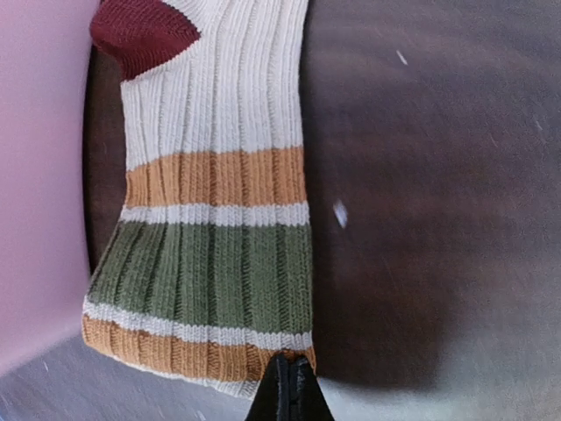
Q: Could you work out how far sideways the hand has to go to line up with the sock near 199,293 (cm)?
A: 2.7 cm left
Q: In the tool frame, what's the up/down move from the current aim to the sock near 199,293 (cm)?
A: 3.0 cm up
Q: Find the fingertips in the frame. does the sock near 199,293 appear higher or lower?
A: higher
